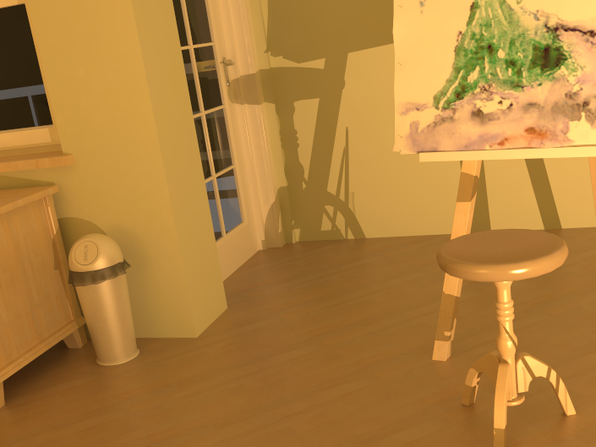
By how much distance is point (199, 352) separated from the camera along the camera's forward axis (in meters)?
3.04

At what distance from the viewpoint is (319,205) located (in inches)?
172

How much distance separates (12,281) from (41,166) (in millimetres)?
521

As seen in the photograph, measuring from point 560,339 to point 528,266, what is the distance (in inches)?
36.4

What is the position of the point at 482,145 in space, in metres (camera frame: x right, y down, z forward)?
(0.59, -0.25, 2.44)

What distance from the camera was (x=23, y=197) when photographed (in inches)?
117

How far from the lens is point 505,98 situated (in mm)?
2398

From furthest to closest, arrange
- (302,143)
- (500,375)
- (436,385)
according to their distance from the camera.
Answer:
(302,143) → (436,385) → (500,375)

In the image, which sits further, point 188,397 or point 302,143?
point 302,143

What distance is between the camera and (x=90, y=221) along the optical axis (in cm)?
321

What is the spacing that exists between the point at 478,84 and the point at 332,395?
3.72 feet

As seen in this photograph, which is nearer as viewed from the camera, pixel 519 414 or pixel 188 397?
pixel 519 414

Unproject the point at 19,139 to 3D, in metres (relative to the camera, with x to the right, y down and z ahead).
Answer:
(-1.24, -0.37, 3.36)

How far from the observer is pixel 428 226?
13.8 feet

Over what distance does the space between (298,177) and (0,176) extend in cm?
170

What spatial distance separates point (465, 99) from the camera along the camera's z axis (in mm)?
2471

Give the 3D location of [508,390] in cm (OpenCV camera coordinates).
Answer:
(59, 47, 209)

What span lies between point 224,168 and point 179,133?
35.4 inches

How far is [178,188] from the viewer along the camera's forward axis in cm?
314

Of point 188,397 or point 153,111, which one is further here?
point 153,111

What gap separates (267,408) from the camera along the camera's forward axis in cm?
250

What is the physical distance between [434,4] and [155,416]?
167cm

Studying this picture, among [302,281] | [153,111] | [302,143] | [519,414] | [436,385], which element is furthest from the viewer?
[302,143]
